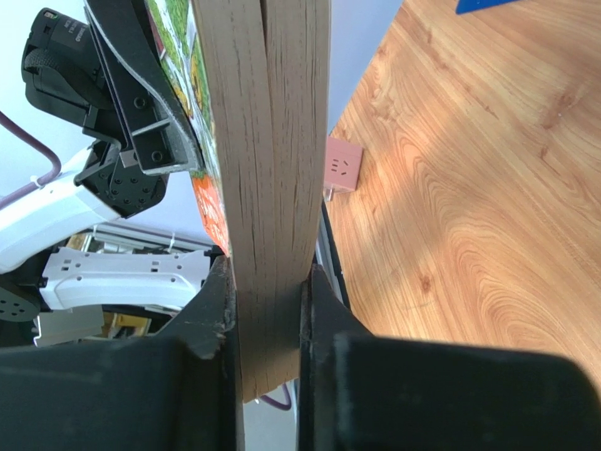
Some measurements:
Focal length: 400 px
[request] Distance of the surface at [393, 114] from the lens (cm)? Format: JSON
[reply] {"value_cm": 48}
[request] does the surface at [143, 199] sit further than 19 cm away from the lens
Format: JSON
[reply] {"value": true}
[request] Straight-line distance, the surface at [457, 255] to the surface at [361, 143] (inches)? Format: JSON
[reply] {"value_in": 10}
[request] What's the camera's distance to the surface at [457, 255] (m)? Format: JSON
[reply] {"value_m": 0.34}
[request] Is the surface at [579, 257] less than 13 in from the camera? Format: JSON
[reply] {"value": true}
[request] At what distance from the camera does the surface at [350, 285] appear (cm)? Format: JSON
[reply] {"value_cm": 49}
